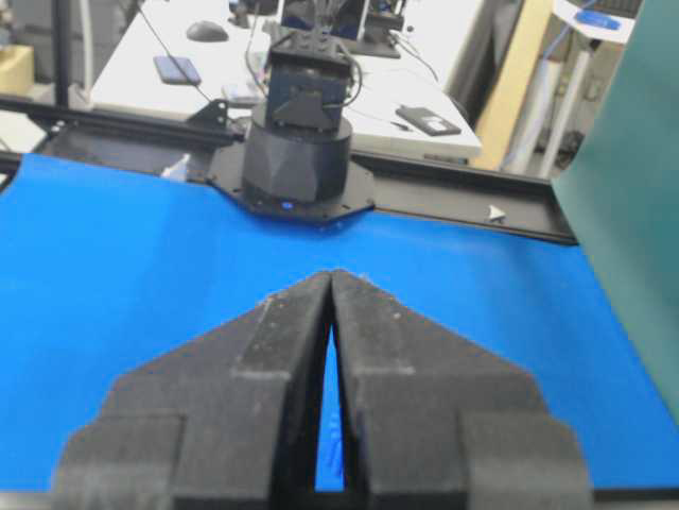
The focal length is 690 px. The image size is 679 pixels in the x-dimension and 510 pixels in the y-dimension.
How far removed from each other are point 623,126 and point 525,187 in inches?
10.22

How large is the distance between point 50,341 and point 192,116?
49.8cm

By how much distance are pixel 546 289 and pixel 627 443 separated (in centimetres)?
21.6

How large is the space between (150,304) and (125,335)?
4.6cm

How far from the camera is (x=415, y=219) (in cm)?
82.6

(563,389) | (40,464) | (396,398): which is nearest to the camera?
(396,398)

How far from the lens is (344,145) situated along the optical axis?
765mm

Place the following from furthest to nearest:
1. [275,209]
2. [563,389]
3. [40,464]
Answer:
[275,209] → [563,389] → [40,464]

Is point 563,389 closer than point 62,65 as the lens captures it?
Yes

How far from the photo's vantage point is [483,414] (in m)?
0.08

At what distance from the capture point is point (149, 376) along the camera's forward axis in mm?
96

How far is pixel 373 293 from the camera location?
13.5 centimetres

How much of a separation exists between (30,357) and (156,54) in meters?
0.89

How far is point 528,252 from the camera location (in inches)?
31.46

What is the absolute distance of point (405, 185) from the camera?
3.031 feet

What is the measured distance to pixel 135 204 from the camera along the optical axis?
74.5 cm

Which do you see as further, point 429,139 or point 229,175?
point 429,139

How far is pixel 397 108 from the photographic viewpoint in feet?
4.03

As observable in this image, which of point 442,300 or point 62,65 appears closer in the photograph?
point 442,300

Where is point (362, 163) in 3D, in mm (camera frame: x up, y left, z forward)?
(140, -37, 952)

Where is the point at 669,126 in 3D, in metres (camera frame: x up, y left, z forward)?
(0.123, -0.299, 0.615)

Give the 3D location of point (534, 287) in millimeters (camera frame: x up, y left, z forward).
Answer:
(-24, -211, 730)
